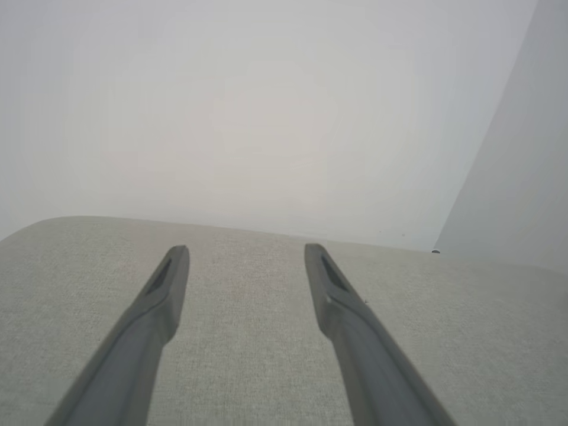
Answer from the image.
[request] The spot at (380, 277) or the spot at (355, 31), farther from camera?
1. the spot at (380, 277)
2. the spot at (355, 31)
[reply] 2
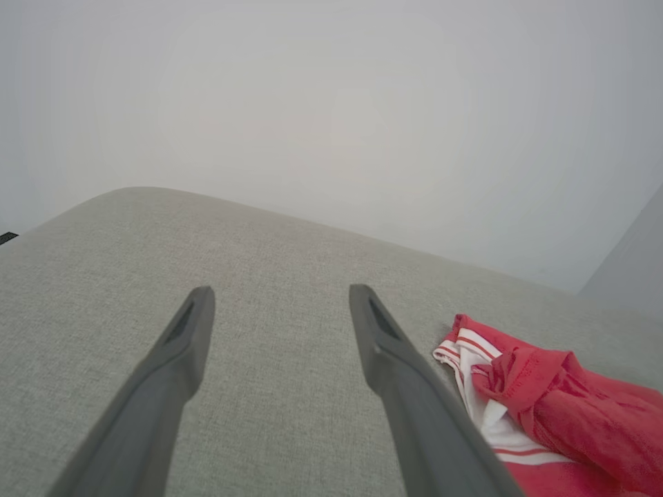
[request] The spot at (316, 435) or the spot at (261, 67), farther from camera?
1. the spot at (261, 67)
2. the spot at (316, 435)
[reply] 1
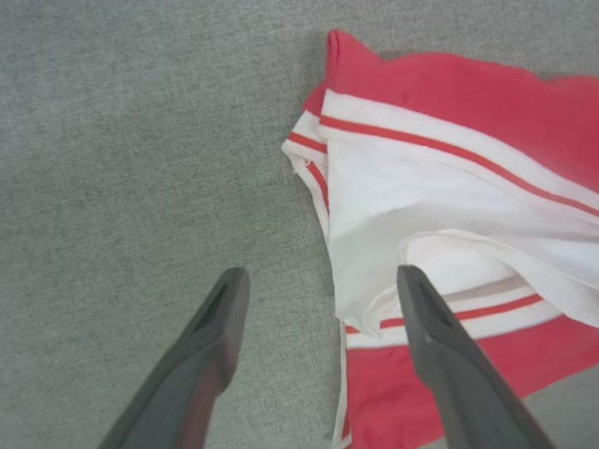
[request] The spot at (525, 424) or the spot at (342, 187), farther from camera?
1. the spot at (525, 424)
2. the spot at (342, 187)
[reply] 2
